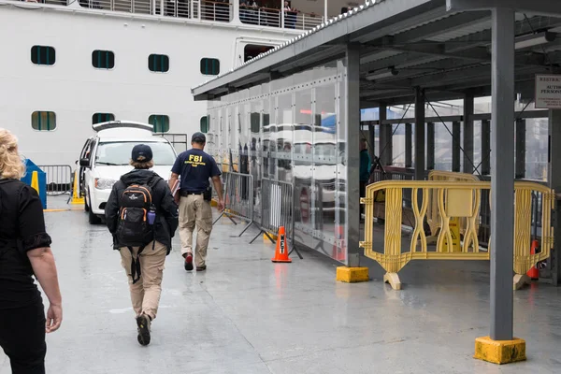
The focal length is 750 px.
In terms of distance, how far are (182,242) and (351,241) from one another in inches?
98.9

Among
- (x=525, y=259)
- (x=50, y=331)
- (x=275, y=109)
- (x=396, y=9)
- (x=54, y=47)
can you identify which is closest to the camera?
(x=50, y=331)

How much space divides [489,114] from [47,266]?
39.3 ft

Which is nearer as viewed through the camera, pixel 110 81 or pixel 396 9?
pixel 396 9

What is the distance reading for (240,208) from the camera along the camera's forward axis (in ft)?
53.1

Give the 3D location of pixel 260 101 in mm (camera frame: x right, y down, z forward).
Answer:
(-409, -1740, 15266)

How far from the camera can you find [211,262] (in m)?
11.7

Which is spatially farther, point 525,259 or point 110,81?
point 110,81

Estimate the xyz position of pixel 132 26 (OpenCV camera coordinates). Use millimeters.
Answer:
(-5313, -5749, 26906)

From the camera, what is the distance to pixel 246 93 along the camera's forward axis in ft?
54.7

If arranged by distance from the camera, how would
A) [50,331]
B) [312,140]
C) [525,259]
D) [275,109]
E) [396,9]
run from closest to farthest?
1. [50,331]
2. [396,9]
3. [525,259]
4. [312,140]
5. [275,109]

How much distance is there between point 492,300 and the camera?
631 cm

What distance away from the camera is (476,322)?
25.3ft

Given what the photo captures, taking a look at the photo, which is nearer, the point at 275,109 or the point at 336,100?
the point at 336,100

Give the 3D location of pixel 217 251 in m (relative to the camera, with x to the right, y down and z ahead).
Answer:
(-1.07, 1.10, 12.75)

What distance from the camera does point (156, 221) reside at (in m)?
7.09

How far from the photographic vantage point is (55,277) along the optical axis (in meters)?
4.23

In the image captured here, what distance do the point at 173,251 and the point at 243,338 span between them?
596 cm

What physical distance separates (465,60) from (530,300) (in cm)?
431

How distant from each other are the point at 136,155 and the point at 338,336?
2.61m

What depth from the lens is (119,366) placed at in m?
6.26

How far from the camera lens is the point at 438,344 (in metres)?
6.86

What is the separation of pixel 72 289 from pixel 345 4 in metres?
27.4
